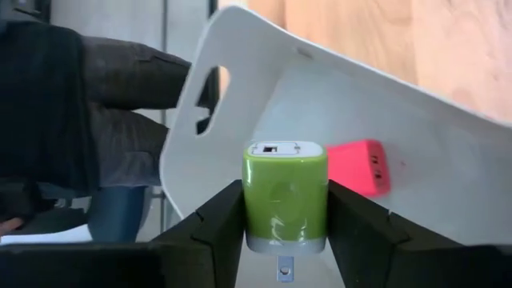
Input: Does the pink-red block @ column 357, row 167 lie on the left-hand or right-hand side of the gripper?
Output: right
Input: How far does the TCP still need to travel forward to reach the level of the pink-red block @ column 357, row 167 (centimeters)? A rough figure will do. Leave out the unit.
Output: 3
Input: please estimate depth for the green plug @ column 285, row 197
Measure in centimeters. A rough figure will do. Leave out the unit.
Output: 8
